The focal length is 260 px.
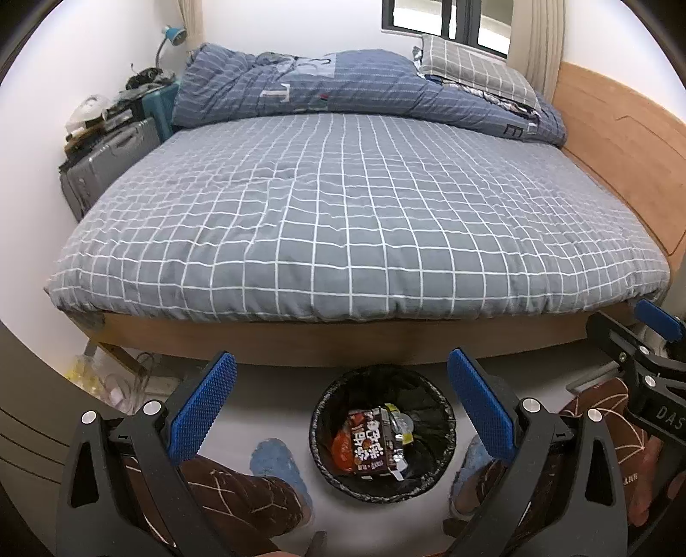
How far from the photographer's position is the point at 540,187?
21.98 inches

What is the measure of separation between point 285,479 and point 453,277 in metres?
0.60

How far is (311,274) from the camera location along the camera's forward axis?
340 mm

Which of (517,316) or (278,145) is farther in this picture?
(278,145)

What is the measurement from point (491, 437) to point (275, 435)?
71.9 cm

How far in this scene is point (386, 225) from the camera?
394mm

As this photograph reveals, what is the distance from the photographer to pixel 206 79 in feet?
2.43

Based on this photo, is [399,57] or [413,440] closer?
[413,440]

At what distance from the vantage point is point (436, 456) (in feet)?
1.30

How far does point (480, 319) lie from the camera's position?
39.6cm

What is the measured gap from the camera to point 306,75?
837 millimetres

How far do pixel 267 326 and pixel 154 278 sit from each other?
0.20 meters

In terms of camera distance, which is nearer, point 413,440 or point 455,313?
point 455,313

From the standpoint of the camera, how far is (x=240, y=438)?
618 millimetres

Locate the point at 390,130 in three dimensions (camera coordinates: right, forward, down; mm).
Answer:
(175, 804, -526)

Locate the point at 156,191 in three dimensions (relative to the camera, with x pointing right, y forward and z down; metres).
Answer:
(-0.432, 0.485, -0.212)

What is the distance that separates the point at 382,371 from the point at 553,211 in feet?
1.88

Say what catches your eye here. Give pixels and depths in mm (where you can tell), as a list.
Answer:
- red wrapper (341, 449): 525 mm
- pillow (476, 68)
- blue duvet (343, 90): 860 mm
- dark snack carton (371, 441): 498 mm
- grey checked sheet (343, 214): 420 mm
- black bag (325, 411): 475 mm
